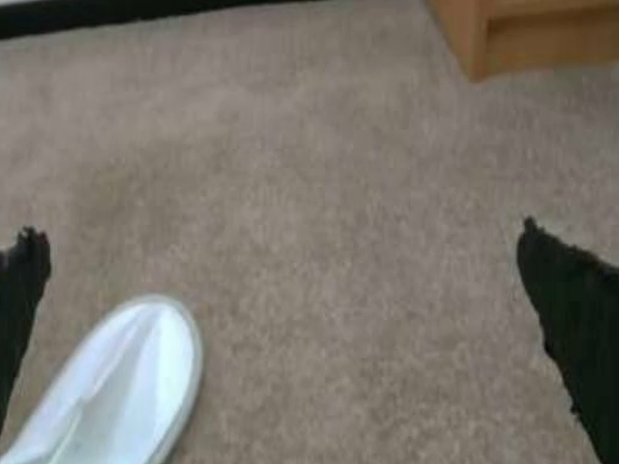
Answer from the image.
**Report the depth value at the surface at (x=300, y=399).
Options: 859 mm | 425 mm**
425 mm

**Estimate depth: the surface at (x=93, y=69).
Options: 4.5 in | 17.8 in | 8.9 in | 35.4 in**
35.4 in

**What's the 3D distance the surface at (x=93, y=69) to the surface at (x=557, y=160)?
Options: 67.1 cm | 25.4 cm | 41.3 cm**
67.1 cm

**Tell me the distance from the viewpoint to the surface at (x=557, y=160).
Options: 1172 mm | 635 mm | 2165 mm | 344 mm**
635 mm

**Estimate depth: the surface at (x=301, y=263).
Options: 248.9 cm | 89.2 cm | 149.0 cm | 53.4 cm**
53.4 cm

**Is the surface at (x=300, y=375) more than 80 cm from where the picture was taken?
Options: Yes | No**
No

